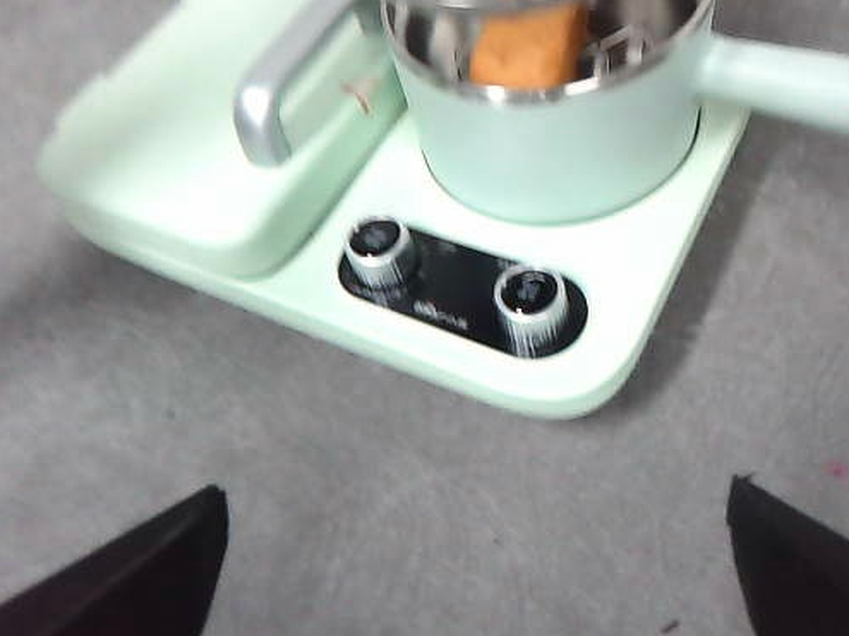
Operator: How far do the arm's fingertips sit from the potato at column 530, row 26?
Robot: ~11.5 in
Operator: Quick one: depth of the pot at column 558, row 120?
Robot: ~13.2 in
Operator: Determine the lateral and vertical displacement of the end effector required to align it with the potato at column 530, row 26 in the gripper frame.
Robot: 1.0 in to the right, 2.8 in up
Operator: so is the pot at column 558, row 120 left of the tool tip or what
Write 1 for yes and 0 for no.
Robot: 0
